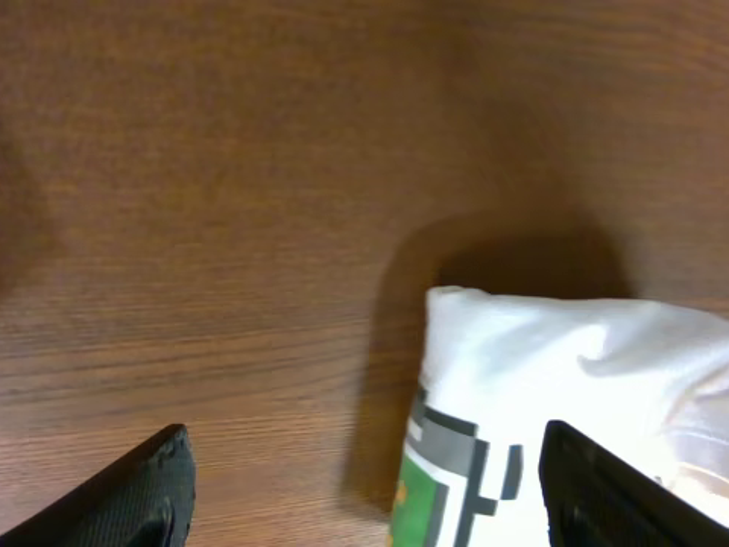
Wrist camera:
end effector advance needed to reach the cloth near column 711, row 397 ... 10cm
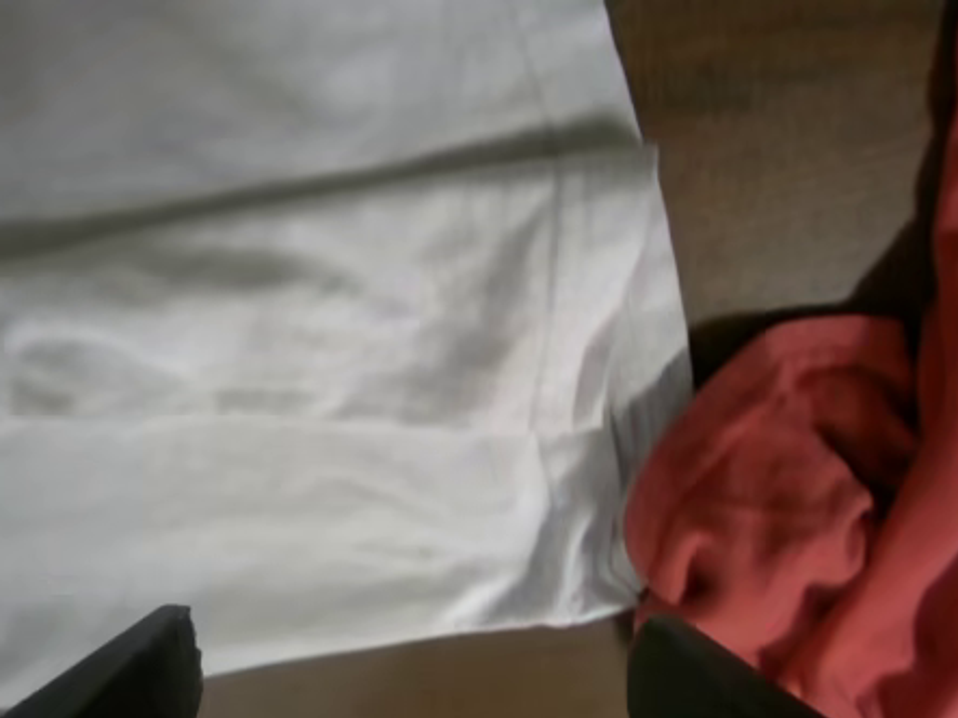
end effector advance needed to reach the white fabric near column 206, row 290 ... 11cm
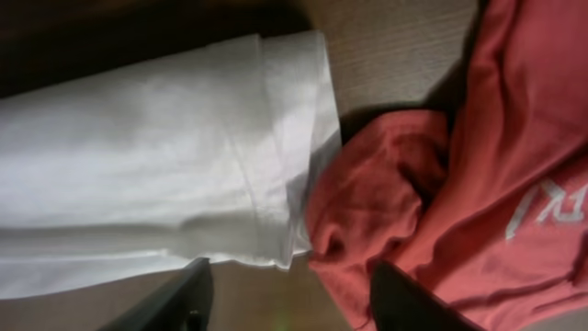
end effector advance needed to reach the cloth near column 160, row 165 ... 5cm
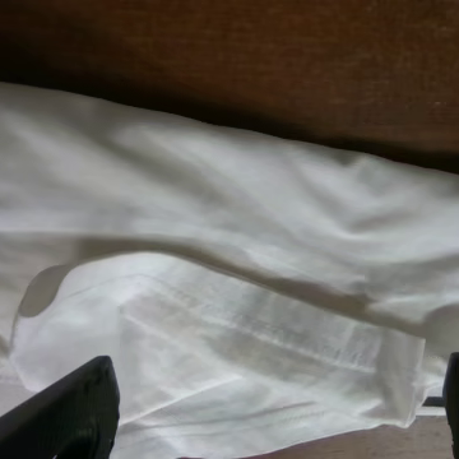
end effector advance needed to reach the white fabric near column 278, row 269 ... 9cm
